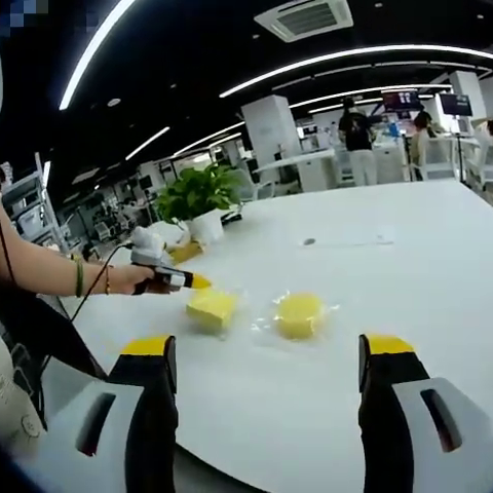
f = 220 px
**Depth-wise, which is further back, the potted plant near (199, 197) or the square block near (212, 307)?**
the potted plant

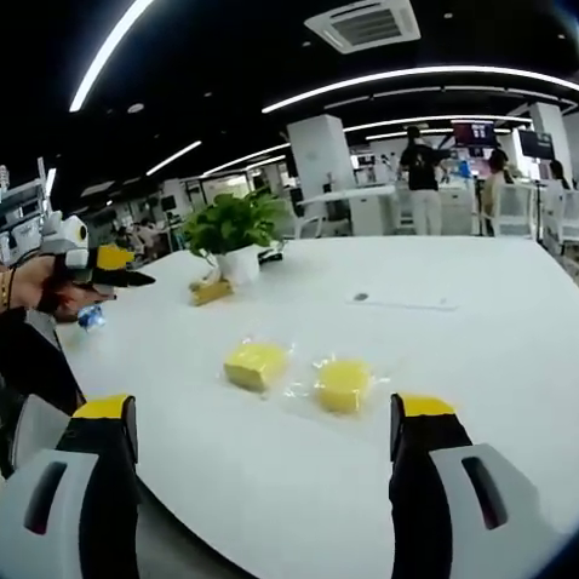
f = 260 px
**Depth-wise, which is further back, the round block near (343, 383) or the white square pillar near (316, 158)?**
the white square pillar

